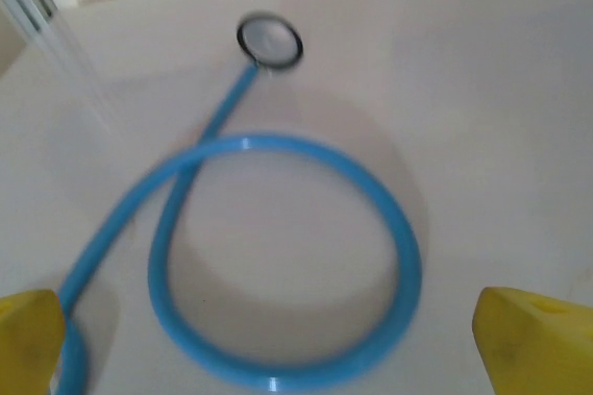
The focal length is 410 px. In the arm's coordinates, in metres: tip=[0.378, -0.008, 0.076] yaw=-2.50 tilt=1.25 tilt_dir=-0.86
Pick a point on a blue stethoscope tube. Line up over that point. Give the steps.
Blue stethoscope tube: at (279, 377)
Spot straight below the gripper: (302, 388)
Offset right in the image ≈ -0.008 m
Offset up in the image ≈ 0.003 m
Image right, in the arm's axes = (cos(yaw), sin(yaw)) = (cos(-2.50), sin(-2.50)) = (-0.801, -0.598)
Image up, in the arm's axes = (-sin(yaw), cos(yaw)) = (0.598, -0.801)
Move = offset right · image right + offset up · image up = -0.008 · (-0.801, -0.598) + 0.003 · (0.598, -0.801) = (0.008, 0.002) m
Goal = tip + move = (0.378, -0.008) + (0.008, 0.002) = (0.386, -0.006) m
Length of the move = √(0.008² + 0.002²) = 0.008 m
Lined up before moving (within 0.02 m)? 0.008 < 0.02, so yes
